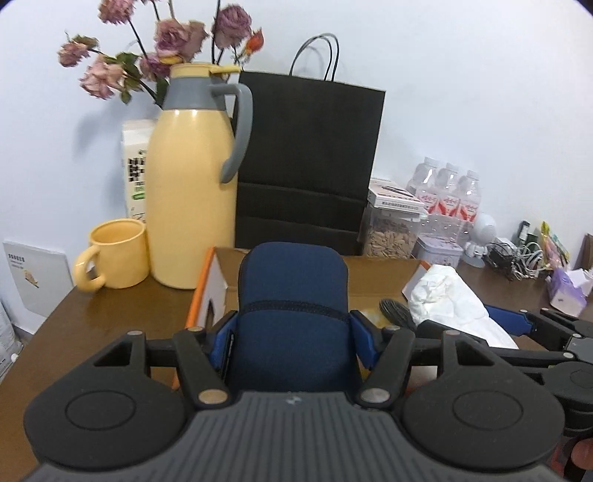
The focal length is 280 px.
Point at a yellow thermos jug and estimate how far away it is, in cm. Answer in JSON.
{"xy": [193, 185], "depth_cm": 32.4}
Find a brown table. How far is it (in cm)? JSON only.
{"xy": [111, 319], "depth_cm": 29.7}
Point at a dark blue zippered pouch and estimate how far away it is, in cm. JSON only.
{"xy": [293, 297], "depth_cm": 13.1}
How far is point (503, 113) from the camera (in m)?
0.500
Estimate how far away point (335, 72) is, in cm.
48.3
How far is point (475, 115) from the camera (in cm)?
51.0
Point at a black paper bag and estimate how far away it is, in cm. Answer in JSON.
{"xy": [308, 163], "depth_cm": 46.3}
